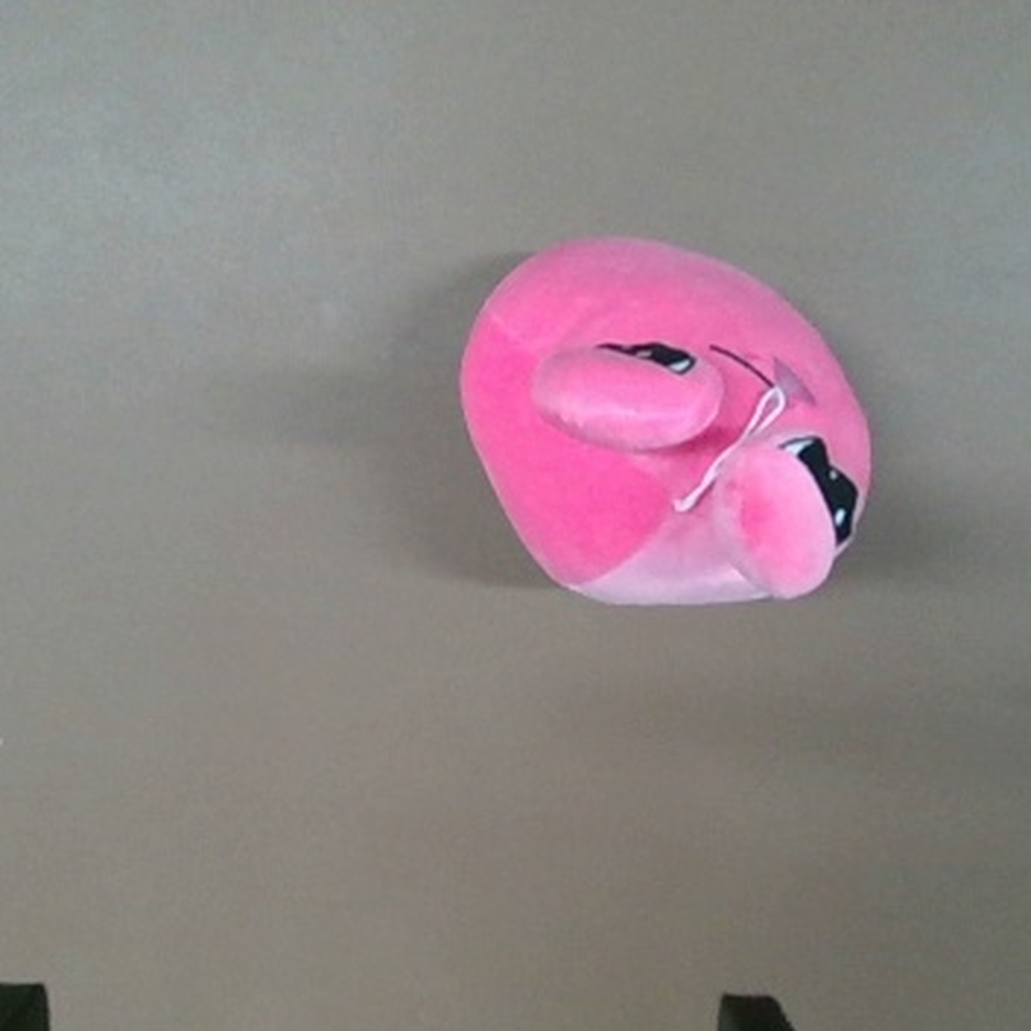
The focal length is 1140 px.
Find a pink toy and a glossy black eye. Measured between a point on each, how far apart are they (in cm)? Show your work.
Pink toy: at (664, 419), depth ≈ 35.8 cm
Glossy black eye: at (676, 360), depth ≈ 37.1 cm
Offset in the image plane ≈ 2.3 cm
Depth offset = 37.1 − 35.8 = 1.3 cm
Straight-line distance = √(offset in the image plane² + depth offset²) = √(2.3² + 1.3²) = 2.6 cm
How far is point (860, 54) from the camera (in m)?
0.504
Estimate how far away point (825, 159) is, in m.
0.516
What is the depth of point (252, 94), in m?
0.524
